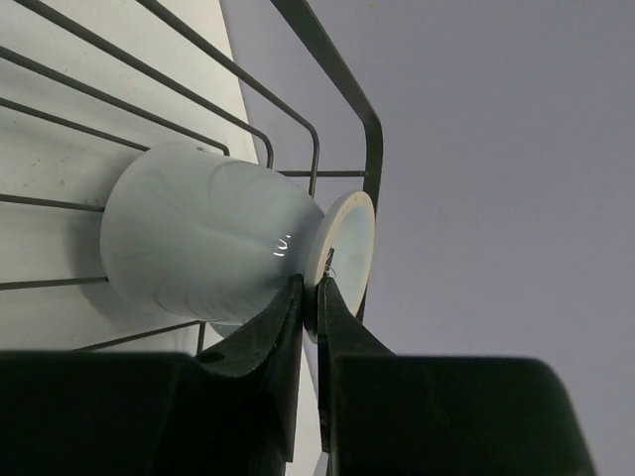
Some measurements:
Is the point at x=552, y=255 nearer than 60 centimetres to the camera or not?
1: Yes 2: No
1
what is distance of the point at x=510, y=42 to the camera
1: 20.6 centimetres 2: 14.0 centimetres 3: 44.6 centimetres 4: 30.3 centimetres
1
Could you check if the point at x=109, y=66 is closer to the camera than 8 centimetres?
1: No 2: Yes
1
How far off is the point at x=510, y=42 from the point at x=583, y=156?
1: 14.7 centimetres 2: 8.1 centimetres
2
